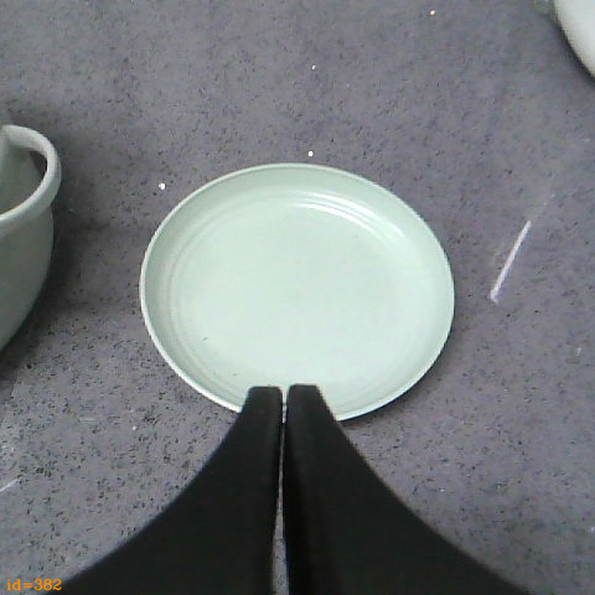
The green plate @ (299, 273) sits 41.4 centimeters from the camera.
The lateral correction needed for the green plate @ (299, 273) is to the right.
